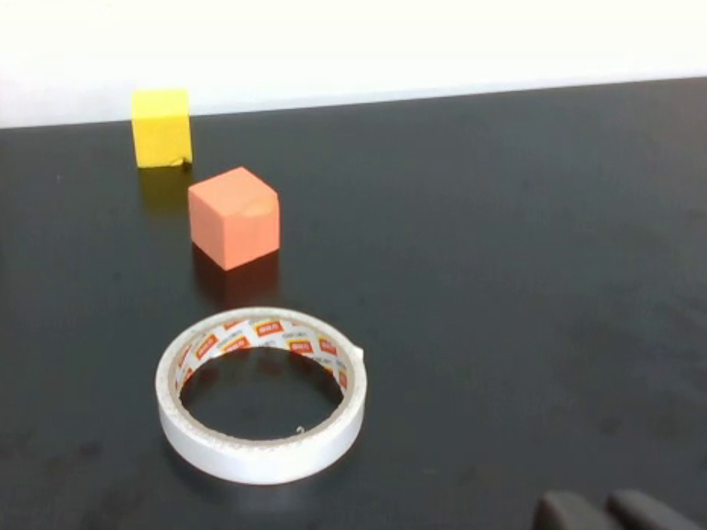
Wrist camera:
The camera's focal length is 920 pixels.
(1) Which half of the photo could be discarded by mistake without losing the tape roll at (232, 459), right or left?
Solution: right
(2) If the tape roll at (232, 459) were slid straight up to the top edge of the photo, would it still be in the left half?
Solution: yes
